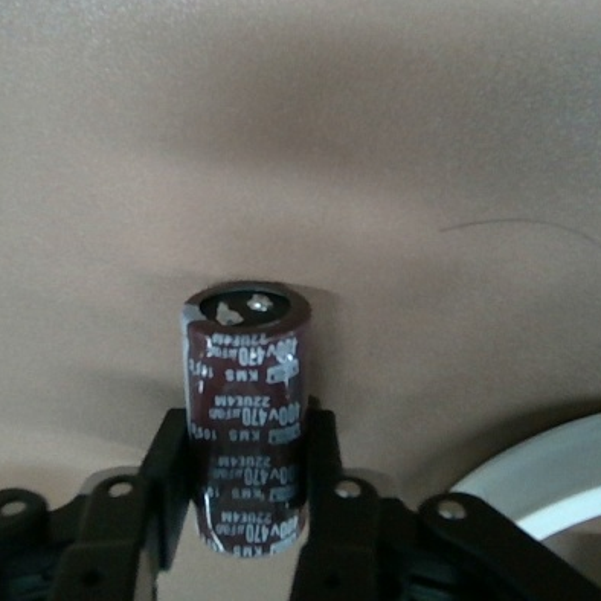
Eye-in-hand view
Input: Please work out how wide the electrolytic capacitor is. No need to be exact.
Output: Roughly 3 cm.
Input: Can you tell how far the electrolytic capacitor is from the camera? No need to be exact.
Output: 13 cm or so.
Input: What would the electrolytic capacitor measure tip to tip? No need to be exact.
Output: It's about 7 cm long.
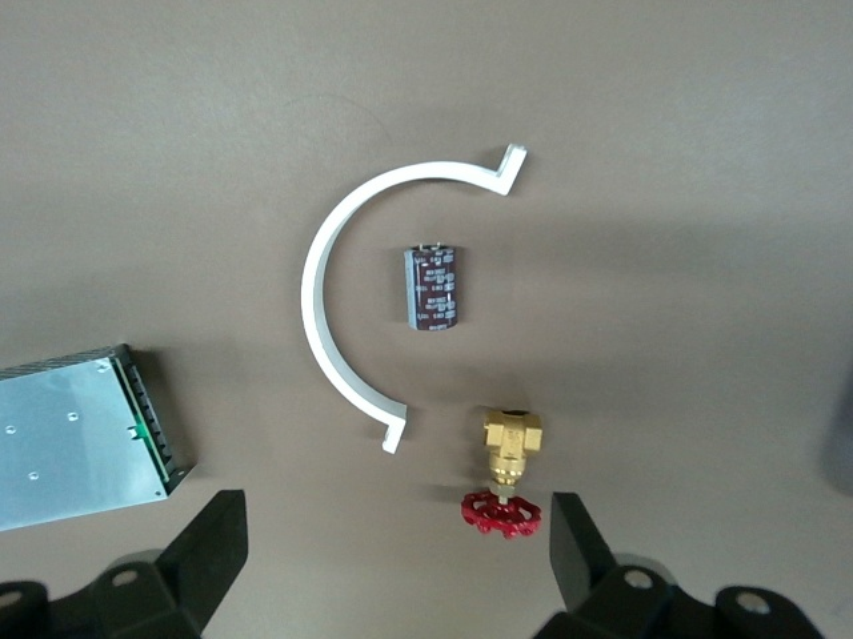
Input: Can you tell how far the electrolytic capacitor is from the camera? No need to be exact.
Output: 29 cm or so.
